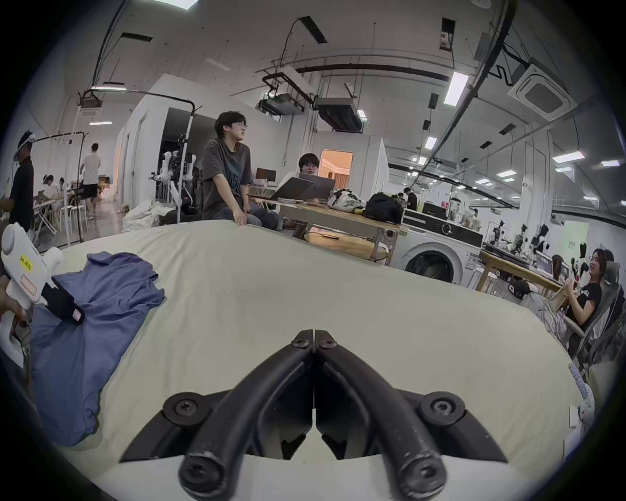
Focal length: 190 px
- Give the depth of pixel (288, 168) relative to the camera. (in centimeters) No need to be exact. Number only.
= 565
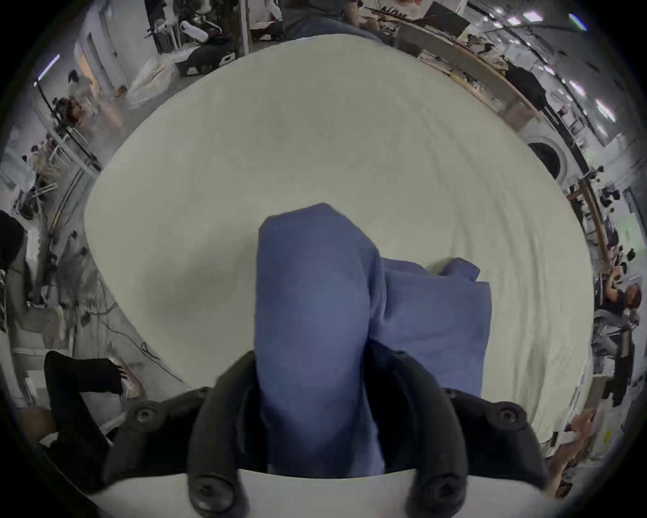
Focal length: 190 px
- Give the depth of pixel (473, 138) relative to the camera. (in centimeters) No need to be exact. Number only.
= 21
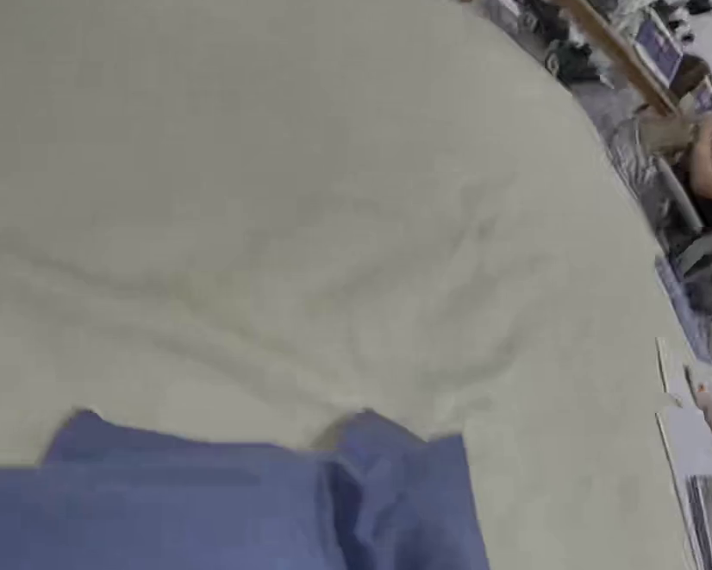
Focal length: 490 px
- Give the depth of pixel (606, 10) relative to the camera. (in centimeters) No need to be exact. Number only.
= 119
